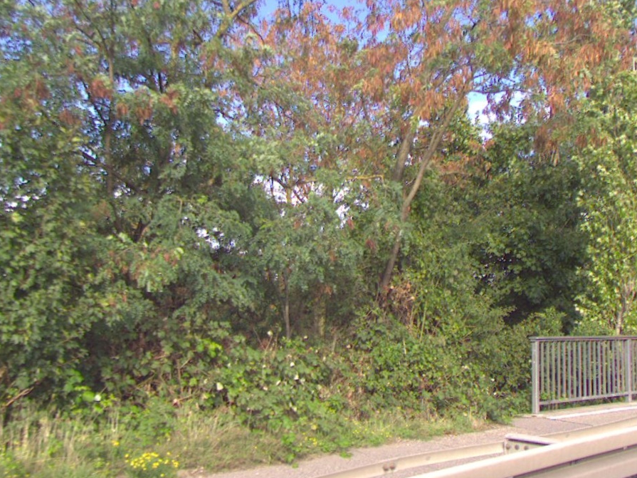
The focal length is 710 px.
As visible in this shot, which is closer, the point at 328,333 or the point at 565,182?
the point at 328,333

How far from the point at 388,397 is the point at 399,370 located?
0.42 m

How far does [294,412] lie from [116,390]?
6.45 ft

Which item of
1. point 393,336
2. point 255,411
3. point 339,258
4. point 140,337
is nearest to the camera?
point 255,411

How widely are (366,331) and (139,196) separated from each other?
357 cm

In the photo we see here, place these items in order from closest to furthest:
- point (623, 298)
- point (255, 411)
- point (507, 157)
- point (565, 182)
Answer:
point (255, 411) < point (623, 298) < point (565, 182) < point (507, 157)

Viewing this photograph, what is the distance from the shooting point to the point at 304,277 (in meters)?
8.07

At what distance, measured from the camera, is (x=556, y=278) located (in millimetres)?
16284

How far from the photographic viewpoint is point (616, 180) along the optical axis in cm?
1208

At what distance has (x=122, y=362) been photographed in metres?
7.22

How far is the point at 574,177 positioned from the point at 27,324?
15361 mm

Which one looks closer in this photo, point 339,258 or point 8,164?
point 8,164

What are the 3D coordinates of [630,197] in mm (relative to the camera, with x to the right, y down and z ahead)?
(5125, -632, 12119)

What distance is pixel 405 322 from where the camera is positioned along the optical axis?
10.1 meters

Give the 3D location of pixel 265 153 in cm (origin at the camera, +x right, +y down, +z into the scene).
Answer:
(-65, -98, 864)

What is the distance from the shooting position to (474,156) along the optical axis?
1730 centimetres

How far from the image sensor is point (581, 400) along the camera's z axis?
11.3m

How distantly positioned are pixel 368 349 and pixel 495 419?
6.34 feet

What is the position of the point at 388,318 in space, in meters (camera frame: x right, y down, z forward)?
(1.00, 1.08, 10.06)

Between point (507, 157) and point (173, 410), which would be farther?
point (507, 157)

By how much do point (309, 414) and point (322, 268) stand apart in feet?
5.61

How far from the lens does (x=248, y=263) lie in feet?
27.7

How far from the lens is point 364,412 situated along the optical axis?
8.67 m
